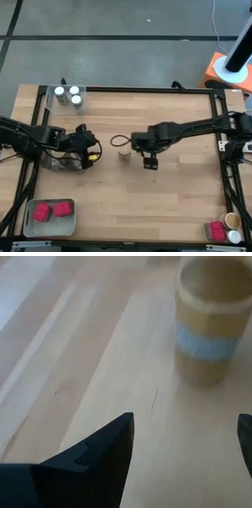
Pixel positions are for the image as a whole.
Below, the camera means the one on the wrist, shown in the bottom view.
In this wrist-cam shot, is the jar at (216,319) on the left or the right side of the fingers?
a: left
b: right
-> b
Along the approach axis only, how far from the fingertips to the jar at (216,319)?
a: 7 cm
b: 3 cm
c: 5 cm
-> a
